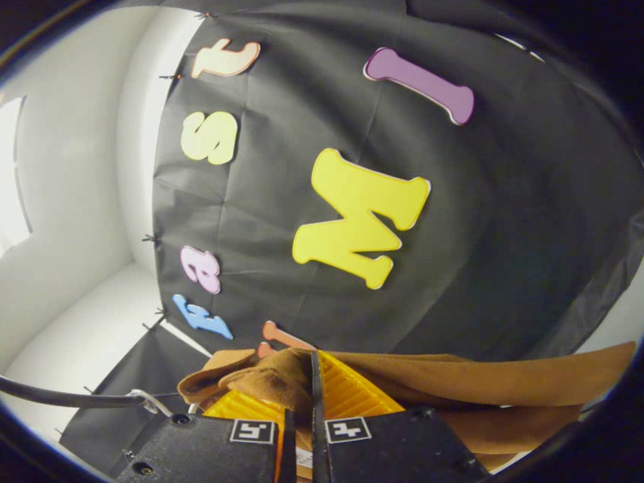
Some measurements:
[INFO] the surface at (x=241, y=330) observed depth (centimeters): 83.1
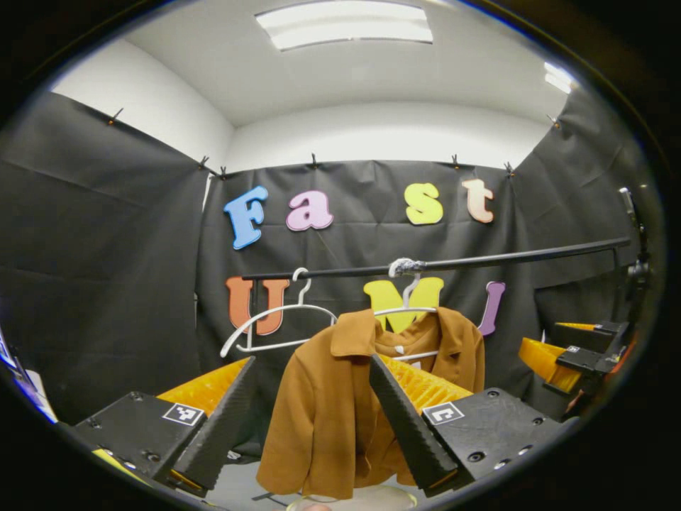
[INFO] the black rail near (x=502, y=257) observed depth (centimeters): 27.3
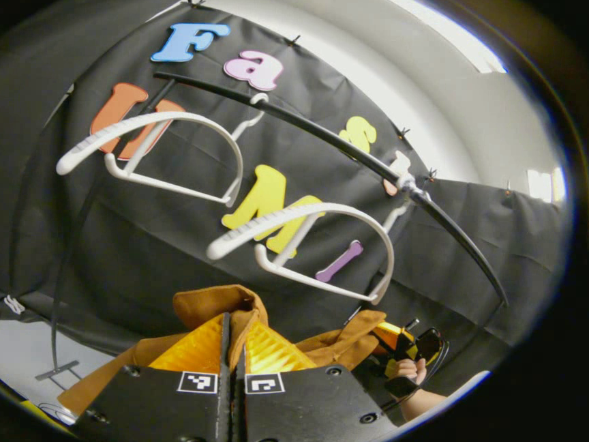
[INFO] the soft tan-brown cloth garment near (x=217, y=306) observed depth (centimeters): 13.9
